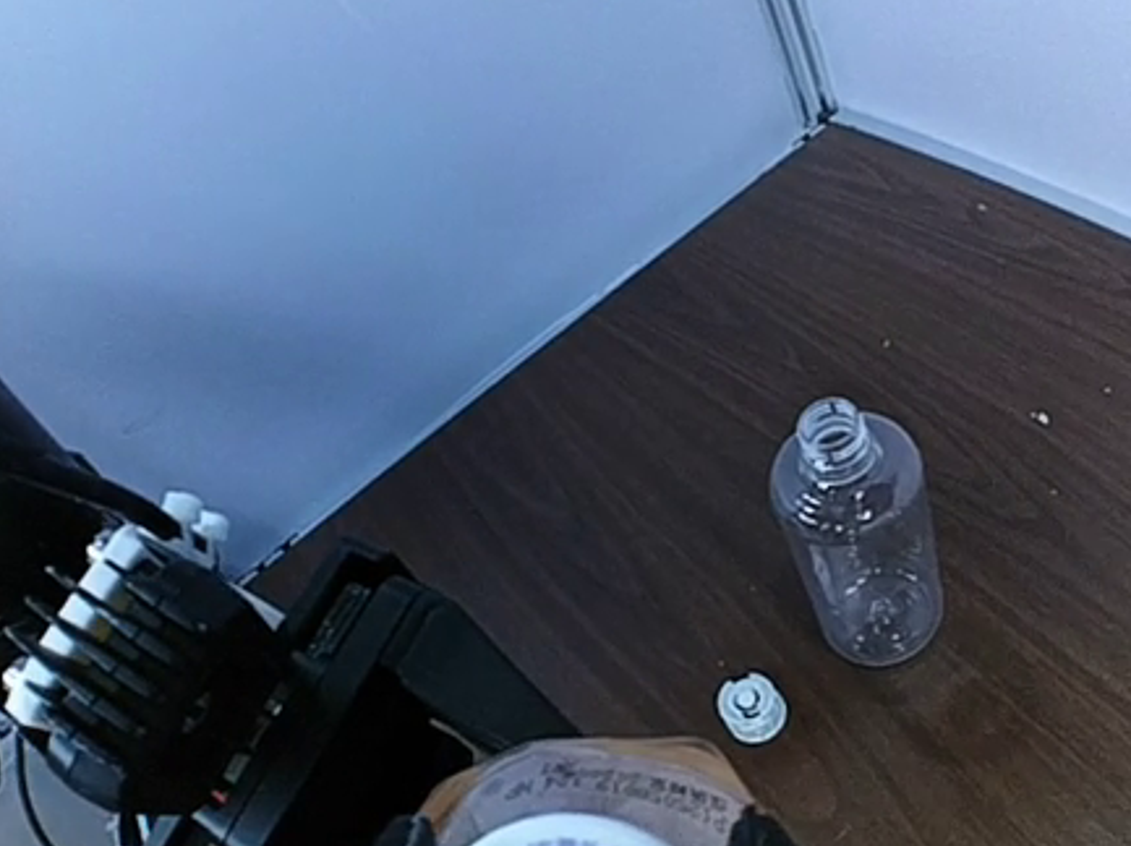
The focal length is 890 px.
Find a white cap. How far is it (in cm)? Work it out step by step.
Position in the image: (750, 701)
Edges: (721, 720), (783, 698)
Apparent size = √((783 - 721)² + (720 - 698)²) = 66 px
Physical size ≈ 3.4 cm
Depth = focal length · physical size / apparent size = 890 · 3.4 / 66 = 45.8 cm
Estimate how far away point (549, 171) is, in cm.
72.8
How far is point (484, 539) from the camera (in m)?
0.614
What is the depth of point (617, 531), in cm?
57.4
